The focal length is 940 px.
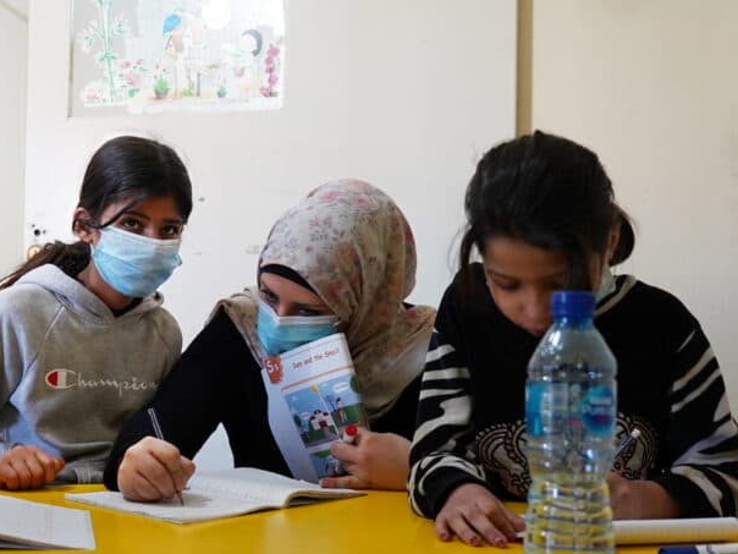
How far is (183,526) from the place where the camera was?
1062 millimetres

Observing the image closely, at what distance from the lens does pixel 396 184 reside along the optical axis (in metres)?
2.23

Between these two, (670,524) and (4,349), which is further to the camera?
(4,349)

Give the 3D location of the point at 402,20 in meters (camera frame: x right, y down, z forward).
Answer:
(0.08, -0.59, 2.24)

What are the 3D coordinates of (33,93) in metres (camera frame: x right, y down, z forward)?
(-0.85, -0.47, 2.40)

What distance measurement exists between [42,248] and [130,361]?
14.5 inches

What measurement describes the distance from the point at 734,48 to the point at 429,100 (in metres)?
0.65

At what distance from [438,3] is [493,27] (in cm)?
14

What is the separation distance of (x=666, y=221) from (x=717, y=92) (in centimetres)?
29

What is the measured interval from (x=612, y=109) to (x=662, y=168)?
0.55 ft

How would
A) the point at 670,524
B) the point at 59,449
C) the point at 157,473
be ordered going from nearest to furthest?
the point at 670,524
the point at 157,473
the point at 59,449

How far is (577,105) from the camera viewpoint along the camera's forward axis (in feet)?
6.97

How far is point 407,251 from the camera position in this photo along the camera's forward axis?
1803 mm

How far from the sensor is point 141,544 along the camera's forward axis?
0.95 m

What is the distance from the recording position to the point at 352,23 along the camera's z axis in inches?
89.1

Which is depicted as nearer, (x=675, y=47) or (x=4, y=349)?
(x=4, y=349)

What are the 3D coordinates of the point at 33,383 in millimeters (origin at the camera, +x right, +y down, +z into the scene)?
(-598, 189, 1643)

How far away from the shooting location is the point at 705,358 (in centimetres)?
127

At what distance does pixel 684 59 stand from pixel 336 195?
2.77ft

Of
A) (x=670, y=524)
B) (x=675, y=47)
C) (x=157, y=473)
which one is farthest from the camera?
(x=675, y=47)

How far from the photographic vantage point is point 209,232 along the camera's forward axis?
91.0 inches

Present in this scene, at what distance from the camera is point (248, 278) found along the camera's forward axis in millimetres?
2309

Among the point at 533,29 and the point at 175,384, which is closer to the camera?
the point at 175,384
